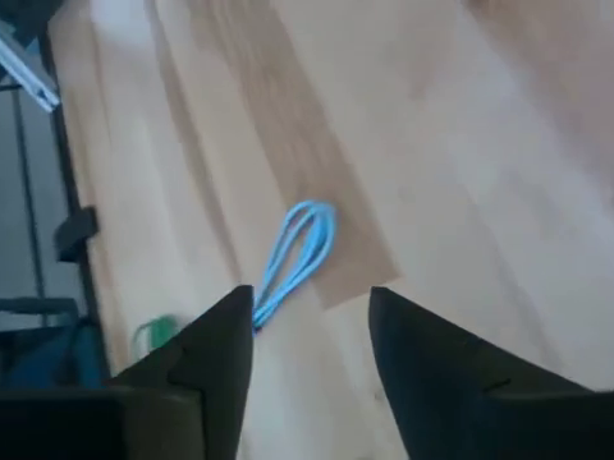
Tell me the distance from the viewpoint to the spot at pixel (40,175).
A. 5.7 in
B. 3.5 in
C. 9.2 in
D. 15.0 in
D. 15.0 in
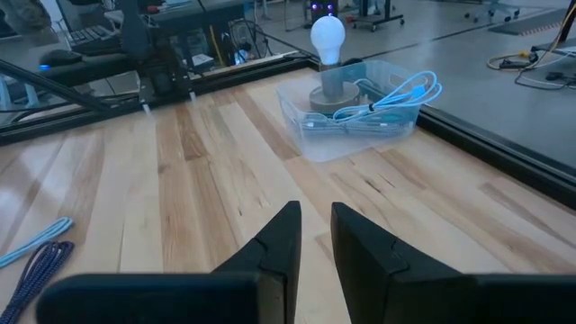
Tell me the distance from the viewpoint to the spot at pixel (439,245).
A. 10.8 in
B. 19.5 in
A. 10.8 in
